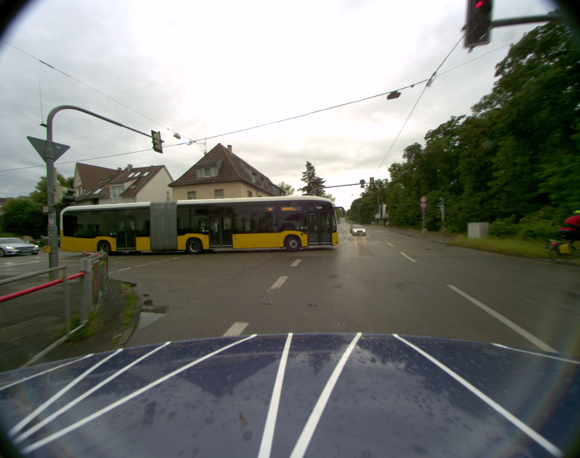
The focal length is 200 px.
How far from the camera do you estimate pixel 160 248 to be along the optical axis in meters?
12.3

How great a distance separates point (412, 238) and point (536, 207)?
8423 mm

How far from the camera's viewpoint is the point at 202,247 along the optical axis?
12041 millimetres

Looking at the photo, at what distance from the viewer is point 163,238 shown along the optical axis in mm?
12242

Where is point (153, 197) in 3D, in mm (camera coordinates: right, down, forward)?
(-21013, -5155, 31074)

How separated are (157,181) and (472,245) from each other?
39.4 m

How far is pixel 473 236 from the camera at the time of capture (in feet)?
41.6

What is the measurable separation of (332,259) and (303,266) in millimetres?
1835

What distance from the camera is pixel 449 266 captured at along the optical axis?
6.94 m

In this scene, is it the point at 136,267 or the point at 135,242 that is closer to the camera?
the point at 136,267

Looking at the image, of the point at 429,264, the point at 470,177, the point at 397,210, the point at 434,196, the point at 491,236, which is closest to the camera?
the point at 429,264

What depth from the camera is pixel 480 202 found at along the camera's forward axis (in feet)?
71.0

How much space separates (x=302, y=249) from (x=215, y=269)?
612 centimetres

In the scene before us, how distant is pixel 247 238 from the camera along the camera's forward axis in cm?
1204

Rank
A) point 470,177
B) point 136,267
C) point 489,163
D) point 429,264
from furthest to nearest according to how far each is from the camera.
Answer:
point 470,177, point 489,163, point 136,267, point 429,264

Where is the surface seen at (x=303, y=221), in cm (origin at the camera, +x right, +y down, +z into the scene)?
(81, -64, 1366)

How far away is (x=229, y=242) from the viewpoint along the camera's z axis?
14.5 meters

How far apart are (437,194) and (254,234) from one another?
28258mm

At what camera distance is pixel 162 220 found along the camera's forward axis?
40.2 feet

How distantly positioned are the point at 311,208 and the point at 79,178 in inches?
2152

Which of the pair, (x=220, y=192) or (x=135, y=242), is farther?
(x=220, y=192)

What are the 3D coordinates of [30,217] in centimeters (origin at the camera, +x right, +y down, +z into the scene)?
(-3970, -203, 3097)
